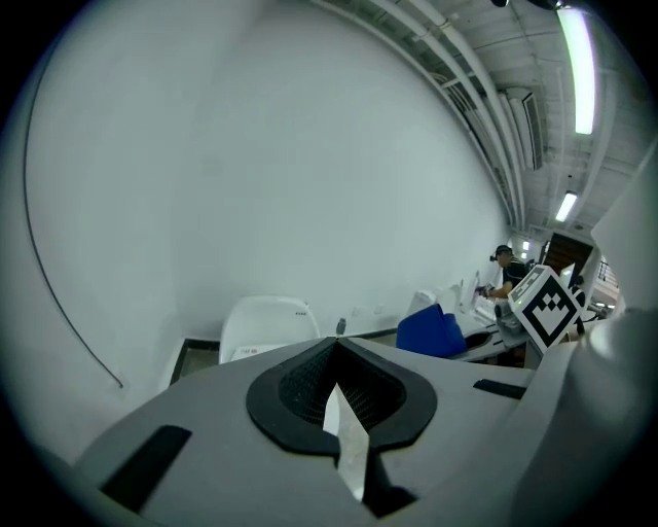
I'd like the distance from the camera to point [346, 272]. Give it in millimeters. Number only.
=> 1093
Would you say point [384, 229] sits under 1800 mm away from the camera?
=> yes
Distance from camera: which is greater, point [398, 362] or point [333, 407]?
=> point [333, 407]
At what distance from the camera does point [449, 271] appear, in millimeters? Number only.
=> 1741
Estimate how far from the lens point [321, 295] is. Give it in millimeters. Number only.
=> 1072
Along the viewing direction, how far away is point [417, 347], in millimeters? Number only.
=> 187
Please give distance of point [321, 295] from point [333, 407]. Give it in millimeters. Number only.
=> 702
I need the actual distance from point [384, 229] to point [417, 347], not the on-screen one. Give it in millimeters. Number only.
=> 1016
